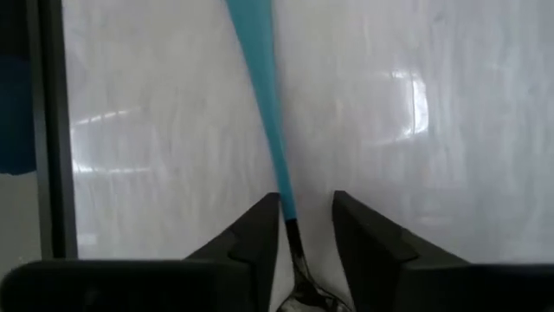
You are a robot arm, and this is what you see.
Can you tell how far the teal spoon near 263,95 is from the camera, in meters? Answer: 0.096 meters or so.
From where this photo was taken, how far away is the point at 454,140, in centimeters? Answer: Depth: 9.0 centimeters.
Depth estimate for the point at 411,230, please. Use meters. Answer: Maybe 0.092 meters.
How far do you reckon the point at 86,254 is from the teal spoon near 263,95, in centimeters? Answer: 9.8 centimeters or so.
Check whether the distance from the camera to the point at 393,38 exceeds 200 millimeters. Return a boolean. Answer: False
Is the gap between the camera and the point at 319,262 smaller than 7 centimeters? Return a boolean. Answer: False
